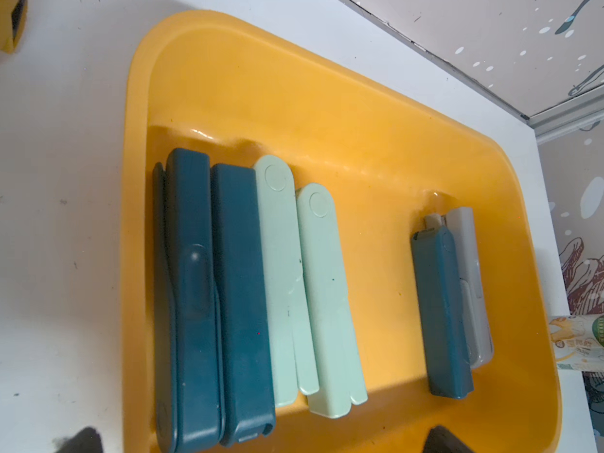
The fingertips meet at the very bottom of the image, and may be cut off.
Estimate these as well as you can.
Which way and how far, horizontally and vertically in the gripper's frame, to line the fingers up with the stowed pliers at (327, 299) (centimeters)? right: 4.2 centimeters, down: 3.0 centimeters
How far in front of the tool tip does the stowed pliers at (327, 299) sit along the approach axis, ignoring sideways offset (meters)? 0.115 meters
